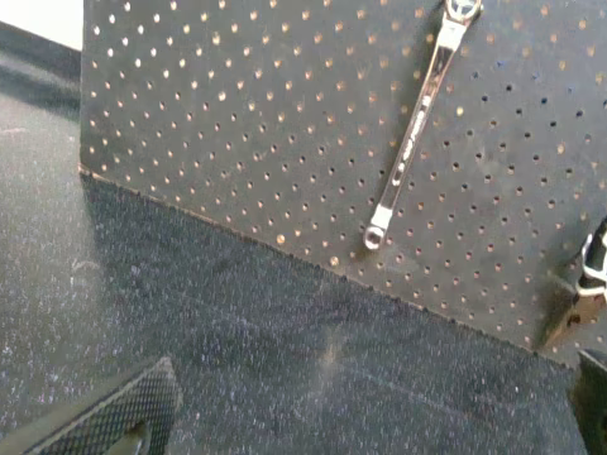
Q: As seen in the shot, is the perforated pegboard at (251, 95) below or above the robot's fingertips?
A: Above
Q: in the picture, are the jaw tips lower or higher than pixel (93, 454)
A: Higher
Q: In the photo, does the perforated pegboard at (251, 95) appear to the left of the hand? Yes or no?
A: Yes
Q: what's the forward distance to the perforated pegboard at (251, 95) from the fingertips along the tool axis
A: 26.2 cm
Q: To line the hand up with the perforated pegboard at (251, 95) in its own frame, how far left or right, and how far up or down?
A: Left 10.8 cm / up 2.4 cm
